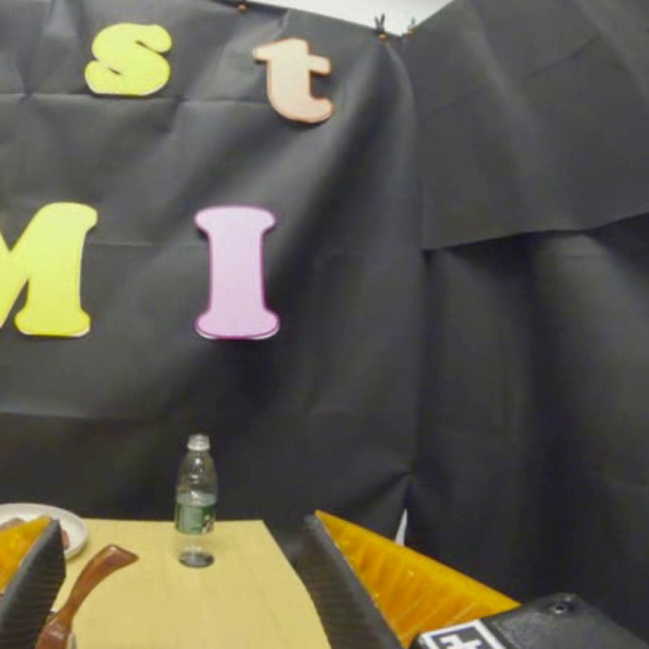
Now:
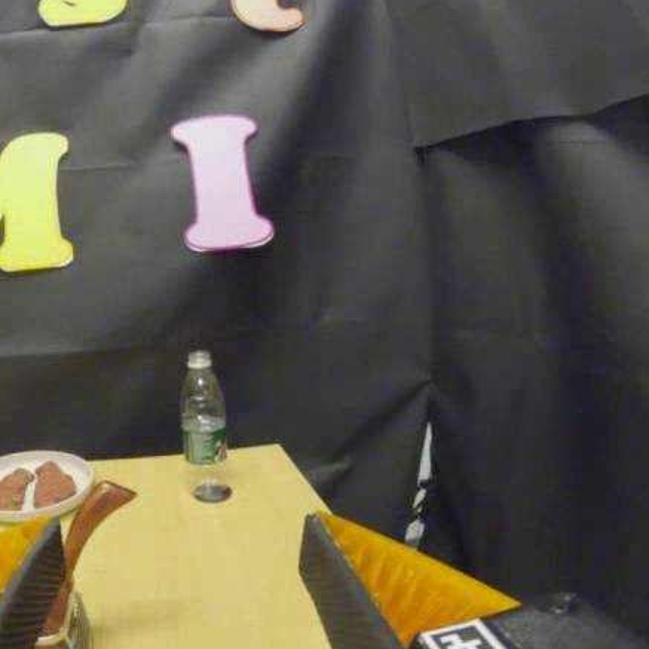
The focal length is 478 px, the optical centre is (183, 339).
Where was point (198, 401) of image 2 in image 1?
[193, 478]
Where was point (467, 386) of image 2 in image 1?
[444, 477]
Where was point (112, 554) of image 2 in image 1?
[101, 606]
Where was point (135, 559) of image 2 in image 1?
[122, 611]
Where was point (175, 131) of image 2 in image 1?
[199, 218]
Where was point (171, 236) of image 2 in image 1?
[184, 321]
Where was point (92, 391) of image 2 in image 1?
[92, 454]
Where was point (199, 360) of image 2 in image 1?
[199, 442]
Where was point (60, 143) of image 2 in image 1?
[89, 215]
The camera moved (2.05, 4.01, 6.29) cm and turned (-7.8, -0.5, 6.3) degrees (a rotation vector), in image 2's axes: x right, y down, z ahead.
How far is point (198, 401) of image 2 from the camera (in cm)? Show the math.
Same point in image 1: (193, 478)
Lens distortion: too large to triangulate
Depth by eye: about 64.1 cm
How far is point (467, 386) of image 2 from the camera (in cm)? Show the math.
Same point in image 1: (444, 477)
Lens distortion: too large to triangulate
Depth by eye: about 83.0 cm
